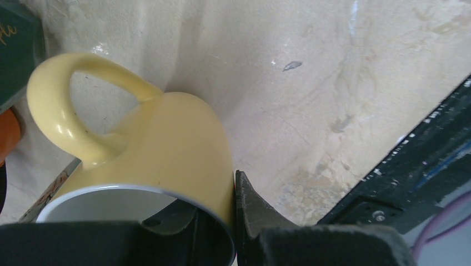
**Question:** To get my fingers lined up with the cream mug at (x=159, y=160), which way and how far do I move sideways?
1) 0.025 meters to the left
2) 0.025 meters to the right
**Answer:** 1

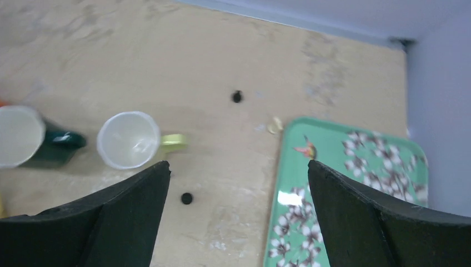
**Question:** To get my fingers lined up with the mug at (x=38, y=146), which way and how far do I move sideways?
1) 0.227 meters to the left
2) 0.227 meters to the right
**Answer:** 1

